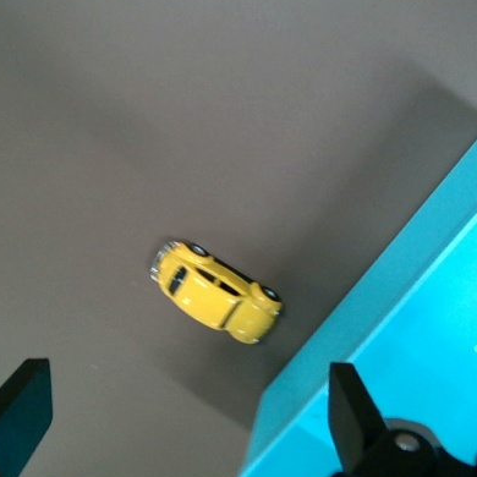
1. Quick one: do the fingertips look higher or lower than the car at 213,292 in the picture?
The fingertips are lower in the picture.
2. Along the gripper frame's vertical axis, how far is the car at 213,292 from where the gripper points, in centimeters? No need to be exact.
Shift 4 cm down.
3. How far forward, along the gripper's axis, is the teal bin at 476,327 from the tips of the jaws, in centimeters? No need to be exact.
21 cm.
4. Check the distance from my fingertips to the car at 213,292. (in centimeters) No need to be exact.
Close to 21 cm.
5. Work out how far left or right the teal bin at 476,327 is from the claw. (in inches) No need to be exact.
From here, 8 in right.
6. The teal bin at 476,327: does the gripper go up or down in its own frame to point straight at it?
You'd move down.
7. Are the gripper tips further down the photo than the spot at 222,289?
Yes.
